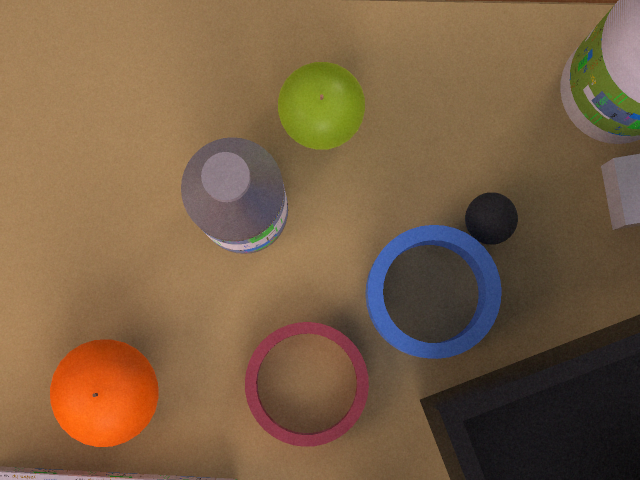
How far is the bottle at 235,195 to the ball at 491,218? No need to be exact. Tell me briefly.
Around 25 cm, point to point.
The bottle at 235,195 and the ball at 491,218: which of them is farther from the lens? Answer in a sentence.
The ball is deeper.
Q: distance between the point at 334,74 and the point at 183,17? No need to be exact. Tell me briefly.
14 cm
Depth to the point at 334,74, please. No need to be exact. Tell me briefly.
101 cm or so.
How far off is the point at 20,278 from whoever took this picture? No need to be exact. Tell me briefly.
About 105 cm.
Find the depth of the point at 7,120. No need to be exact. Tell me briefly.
Estimated at 106 cm.
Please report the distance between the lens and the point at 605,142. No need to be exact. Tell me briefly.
Approximately 106 cm.
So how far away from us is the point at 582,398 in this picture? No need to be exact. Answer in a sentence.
I'd say 104 cm.
